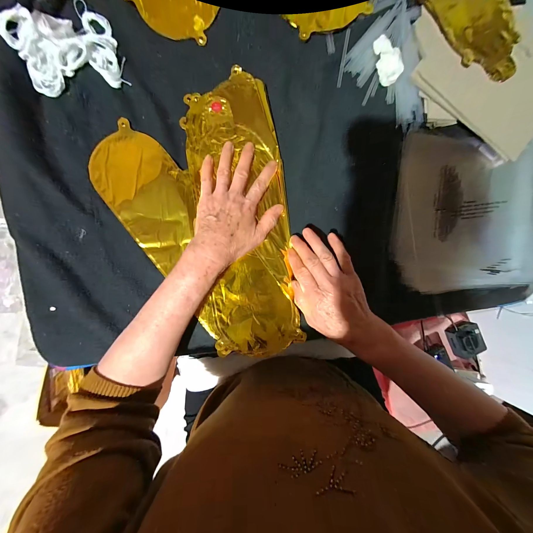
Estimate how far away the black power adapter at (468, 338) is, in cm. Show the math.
Endpoints: (458, 321), (473, 358)
Real span ≈ 10.6 cm
Span in the image = √((473 - 458)² + (358 - 321)²) = 40 px
Focal length ≈ 230 px
Depth = focal length × real span / span in the image = 230 × 10.6 / 40 = 61.0 cm
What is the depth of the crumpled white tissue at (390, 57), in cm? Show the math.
Endpoints: (382, 34), (393, 83)
Real span ≈ 7.7 cm
Span in the image = √((393 - 382)² + (83 - 34)²) = 50 px
Depth = focal length × real span / span in the image = 230 × 7.7 / 50 = 35.4 cm
